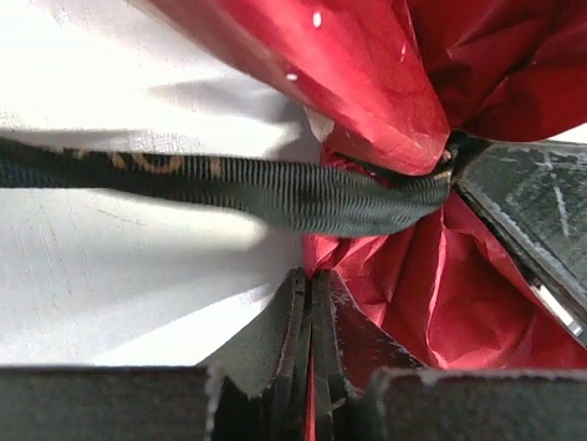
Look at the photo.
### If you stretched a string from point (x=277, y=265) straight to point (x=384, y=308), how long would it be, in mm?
Around 37 millimetres

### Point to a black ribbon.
(x=167, y=173)

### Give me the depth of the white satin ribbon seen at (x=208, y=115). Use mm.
Not in frame

